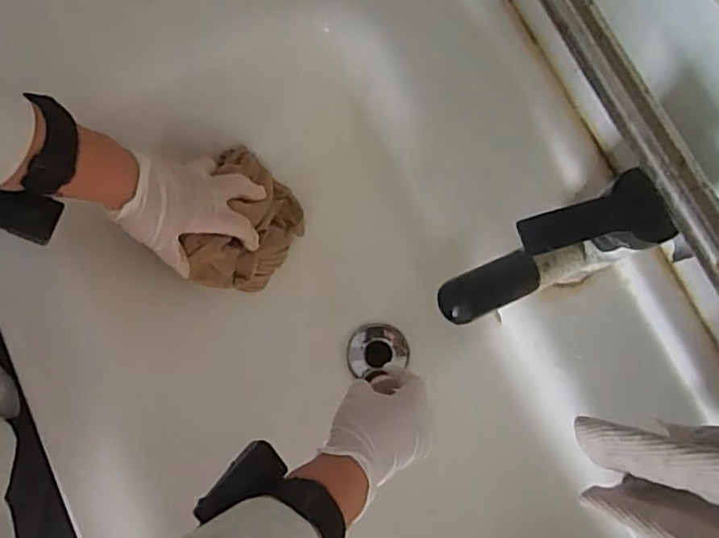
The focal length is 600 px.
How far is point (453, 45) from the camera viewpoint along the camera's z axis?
52.8 centimetres

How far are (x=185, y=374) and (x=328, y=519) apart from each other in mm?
245

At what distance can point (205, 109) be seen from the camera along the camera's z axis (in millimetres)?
591

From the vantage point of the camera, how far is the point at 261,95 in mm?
579

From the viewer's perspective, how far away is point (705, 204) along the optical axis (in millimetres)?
234

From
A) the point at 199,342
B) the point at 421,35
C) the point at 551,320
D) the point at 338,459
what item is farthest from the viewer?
the point at 199,342

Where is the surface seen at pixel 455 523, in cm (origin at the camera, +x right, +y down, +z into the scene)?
(9.1, 24.2, 57.1)

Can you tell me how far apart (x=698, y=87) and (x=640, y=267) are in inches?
6.36

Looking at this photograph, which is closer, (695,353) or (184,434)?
(695,353)

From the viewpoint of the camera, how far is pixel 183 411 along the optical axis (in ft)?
1.846

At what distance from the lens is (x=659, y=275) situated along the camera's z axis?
0.480 meters

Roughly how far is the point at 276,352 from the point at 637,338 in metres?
0.337

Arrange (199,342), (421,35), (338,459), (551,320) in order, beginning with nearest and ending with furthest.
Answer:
(338,459), (551,320), (421,35), (199,342)

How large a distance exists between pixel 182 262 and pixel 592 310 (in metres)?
0.347

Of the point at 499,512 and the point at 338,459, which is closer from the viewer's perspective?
the point at 338,459

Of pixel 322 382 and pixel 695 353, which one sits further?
pixel 322 382

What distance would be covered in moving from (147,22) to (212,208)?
20.3cm

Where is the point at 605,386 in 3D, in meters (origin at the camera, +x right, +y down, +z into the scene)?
(0.189, 0.091, 0.461)

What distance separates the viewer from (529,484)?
21.87 inches

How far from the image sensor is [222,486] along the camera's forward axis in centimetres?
42.1

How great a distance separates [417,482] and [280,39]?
447 mm

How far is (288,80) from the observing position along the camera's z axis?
570 mm

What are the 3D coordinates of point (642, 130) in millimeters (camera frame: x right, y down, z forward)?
(116, -57, 245)
